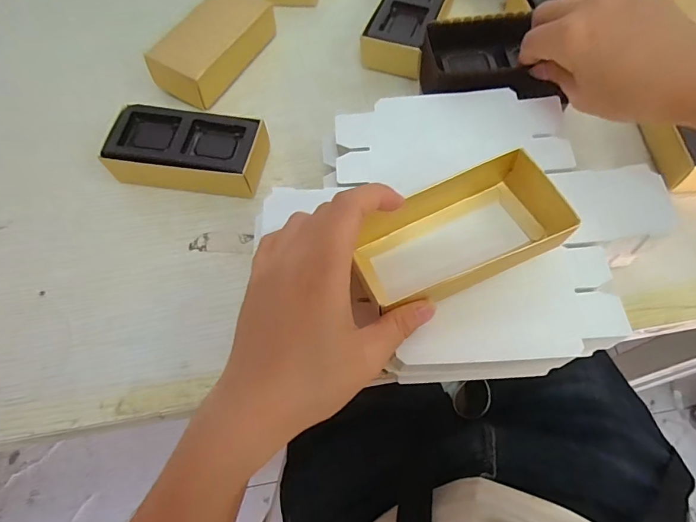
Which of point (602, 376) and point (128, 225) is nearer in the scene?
point (128, 225)

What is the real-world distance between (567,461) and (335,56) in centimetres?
42.6

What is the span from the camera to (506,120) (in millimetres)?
306

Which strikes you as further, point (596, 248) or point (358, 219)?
point (596, 248)

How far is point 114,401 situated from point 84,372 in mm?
31

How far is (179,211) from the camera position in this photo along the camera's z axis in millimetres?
337

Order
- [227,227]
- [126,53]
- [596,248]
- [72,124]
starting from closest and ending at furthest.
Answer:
[596,248] < [227,227] < [72,124] < [126,53]

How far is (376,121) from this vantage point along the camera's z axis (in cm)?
31.1

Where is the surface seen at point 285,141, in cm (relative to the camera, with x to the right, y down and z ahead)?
(-5.2, -9.9, 36.8)

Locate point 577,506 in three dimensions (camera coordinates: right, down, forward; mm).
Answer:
(188, 201, 345)

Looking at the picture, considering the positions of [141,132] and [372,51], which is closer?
[141,132]

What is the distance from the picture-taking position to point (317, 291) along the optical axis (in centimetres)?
19.2

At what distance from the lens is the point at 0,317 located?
12.01 inches

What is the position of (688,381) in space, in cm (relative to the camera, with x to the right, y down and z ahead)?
(74.5, 26.6, 93.1)

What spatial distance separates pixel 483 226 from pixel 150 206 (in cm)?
24.6

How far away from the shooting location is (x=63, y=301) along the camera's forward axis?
12.14 inches

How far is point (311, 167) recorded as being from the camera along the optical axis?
36.0cm

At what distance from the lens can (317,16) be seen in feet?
1.455

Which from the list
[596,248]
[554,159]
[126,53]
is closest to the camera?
[596,248]

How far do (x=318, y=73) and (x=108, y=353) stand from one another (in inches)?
11.56

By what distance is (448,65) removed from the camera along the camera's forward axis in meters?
0.332

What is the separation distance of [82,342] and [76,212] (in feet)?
0.361

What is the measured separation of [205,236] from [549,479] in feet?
1.143
